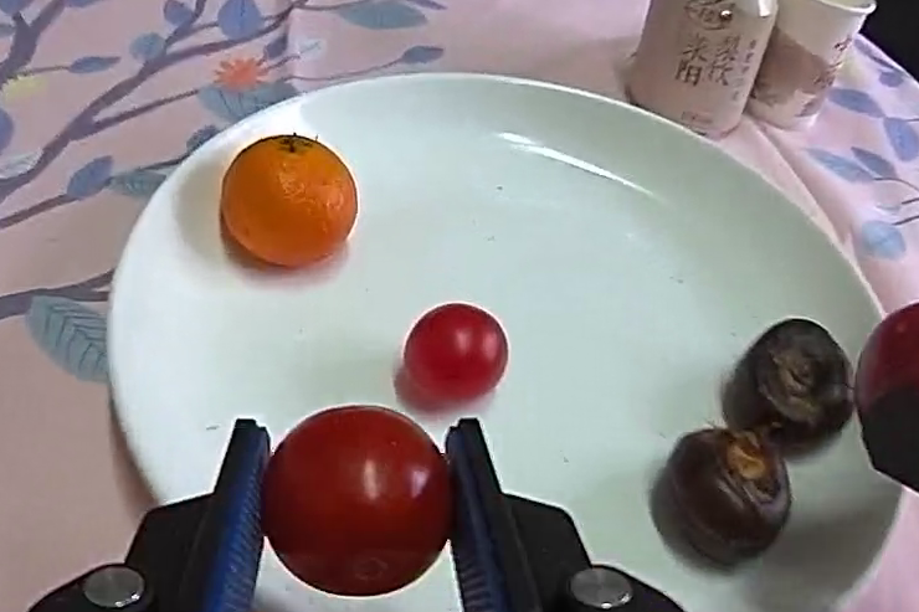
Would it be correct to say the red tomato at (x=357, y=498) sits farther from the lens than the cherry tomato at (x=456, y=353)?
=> no
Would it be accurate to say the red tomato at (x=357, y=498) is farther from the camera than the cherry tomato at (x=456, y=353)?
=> no
